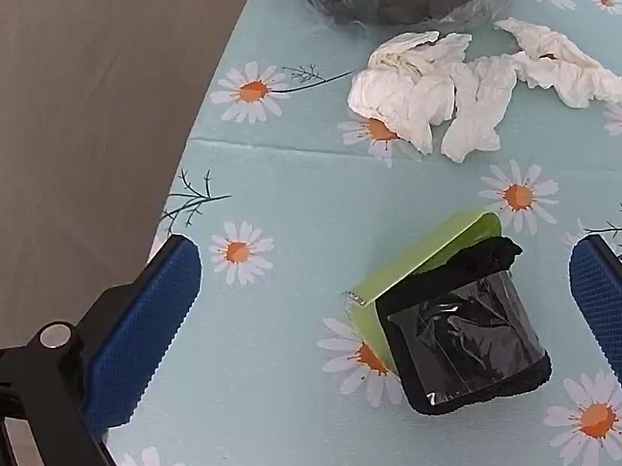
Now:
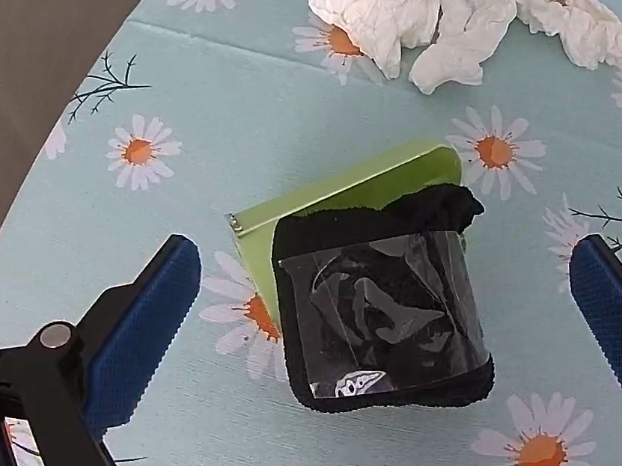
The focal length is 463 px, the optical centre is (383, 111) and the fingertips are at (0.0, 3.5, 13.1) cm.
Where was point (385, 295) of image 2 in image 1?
[468, 325]
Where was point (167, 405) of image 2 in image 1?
[308, 440]
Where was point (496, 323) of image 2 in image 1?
[545, 327]
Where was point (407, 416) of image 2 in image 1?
[493, 408]
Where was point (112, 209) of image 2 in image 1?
[229, 303]
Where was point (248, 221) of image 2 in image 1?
[365, 295]
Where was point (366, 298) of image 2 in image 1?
[456, 329]
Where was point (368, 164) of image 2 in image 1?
[435, 235]
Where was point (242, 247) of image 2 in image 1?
[352, 313]
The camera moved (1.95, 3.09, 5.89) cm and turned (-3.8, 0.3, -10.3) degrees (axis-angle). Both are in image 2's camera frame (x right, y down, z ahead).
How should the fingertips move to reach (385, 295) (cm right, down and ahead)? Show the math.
Match in image 1: (468, 325)
Lens distortion: too large to triangulate
Estimated depth ≈ 13.3 cm
Right of the camera ≈ 0.1 cm
Down from the camera ≈ 5.6 cm
From the fingertips = (right, down, depth) - fingertips = (0.1, 5.6, 13.3) - (0.0, 3.5, 13.1) = (0.1, 2.1, 0.2) cm
If I closed now, would that point be between the fingertips? no
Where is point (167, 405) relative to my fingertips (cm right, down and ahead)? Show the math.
Match in image 1: (308, 440)
Lens distortion: too large to triangulate
Estimated depth ≈ 14.1 cm
Right of the camera ≈ -8.6 cm
Down from the camera ≈ 11.7 cm
From the fingertips = (right, down, depth) - fingertips = (-8.6, 11.7, 14.1) - (0.0, 3.5, 13.1) = (-8.6, 8.2, 1.0) cm
If I closed now, would that point be between the fingertips? no
